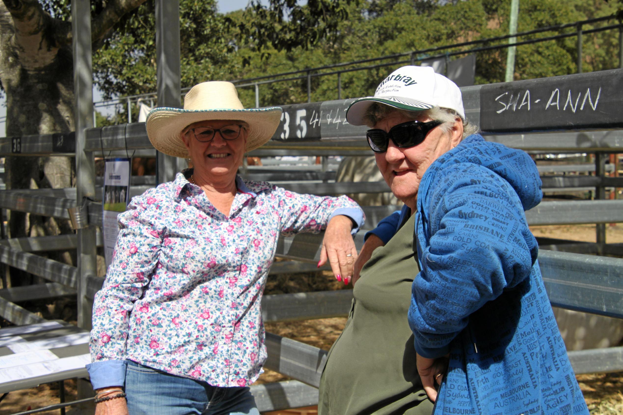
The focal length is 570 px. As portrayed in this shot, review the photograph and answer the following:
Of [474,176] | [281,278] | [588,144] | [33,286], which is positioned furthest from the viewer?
[281,278]

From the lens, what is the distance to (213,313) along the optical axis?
202 centimetres

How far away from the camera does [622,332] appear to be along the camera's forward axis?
14.8ft

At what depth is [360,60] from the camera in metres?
10.0

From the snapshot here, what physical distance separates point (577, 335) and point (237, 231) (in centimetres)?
337

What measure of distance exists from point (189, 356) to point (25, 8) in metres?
4.20

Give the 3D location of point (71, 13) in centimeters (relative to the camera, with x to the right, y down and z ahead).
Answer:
(-144, -116, 341)

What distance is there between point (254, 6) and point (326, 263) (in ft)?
18.9

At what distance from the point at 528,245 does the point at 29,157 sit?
19.1 ft

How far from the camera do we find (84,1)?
3455 millimetres

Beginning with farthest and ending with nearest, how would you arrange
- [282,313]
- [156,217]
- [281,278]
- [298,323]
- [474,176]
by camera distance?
[281,278], [298,323], [282,313], [156,217], [474,176]

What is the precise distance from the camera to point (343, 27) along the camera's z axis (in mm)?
9867

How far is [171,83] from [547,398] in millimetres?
2204

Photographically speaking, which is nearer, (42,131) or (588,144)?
(588,144)

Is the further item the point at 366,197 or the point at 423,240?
the point at 366,197

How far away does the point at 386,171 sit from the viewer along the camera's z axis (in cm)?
164

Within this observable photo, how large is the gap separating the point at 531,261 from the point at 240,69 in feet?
82.1

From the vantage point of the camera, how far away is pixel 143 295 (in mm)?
2037

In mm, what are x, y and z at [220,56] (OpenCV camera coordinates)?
(-2944, -4889, 18359)

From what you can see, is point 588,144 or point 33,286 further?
point 33,286

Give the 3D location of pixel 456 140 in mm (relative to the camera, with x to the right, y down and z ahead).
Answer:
(401, -185, 1566)

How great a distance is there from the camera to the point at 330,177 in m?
8.37

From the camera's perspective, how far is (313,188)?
488cm
